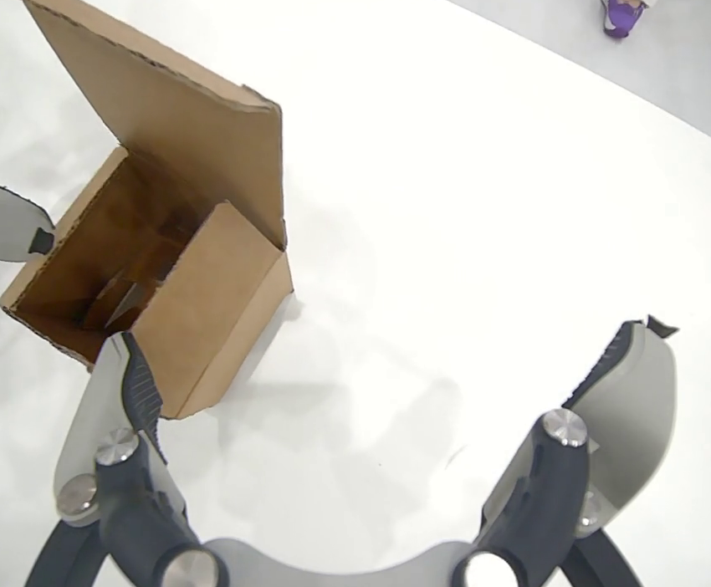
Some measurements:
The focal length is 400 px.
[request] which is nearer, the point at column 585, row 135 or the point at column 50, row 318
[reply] point at column 50, row 318
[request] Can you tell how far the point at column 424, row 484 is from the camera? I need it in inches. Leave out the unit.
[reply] 9.2
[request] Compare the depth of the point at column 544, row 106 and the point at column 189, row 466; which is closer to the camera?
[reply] point at column 189, row 466
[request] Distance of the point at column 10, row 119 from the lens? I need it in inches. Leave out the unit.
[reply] 9.4
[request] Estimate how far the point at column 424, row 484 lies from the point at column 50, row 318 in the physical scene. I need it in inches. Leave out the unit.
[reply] 8.3
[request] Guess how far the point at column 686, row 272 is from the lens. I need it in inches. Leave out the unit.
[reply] 11.0
